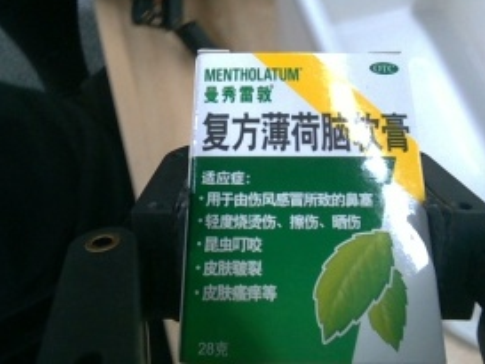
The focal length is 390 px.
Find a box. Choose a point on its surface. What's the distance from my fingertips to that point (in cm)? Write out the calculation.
Where the fingertips would meet: pixel (289, 173), depth ~ 11.2 cm
Box: pixel (310, 290), depth ~ 7.5 cm
Ahead = object depth - fingertip depth = 7.5 - 11.2 = -3.7 cm
Right of the fingertips ~ 0.1 cm
Down from the fingertips ~ 2.1 cm
Straight-line distance = sqrt(ahead**2 + right**2 + down**2) = sqrt((-3.7)**2 + 0.1**2 + 2.1**2) = 4.3 cm
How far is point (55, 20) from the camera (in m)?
0.463
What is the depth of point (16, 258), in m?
0.257
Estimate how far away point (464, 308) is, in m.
0.080
